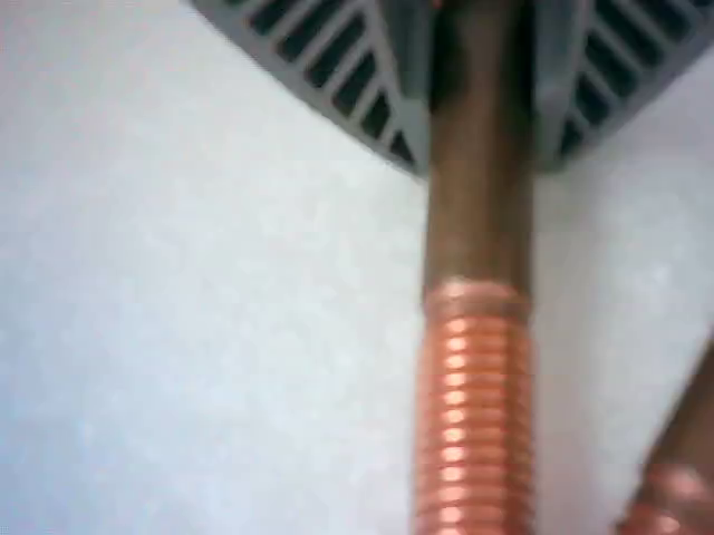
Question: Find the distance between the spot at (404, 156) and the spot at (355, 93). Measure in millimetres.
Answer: Approx. 18 millimetres

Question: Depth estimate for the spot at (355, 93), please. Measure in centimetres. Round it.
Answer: Approx. 9 centimetres

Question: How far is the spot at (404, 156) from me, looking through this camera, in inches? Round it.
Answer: Approx. 4 inches

